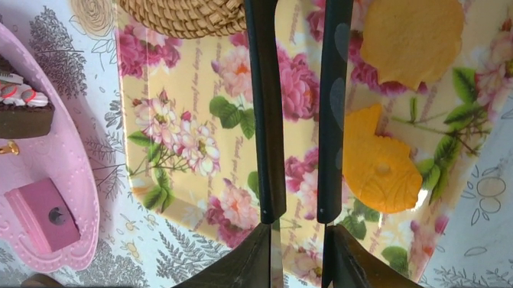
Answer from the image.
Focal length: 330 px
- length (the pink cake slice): 64mm
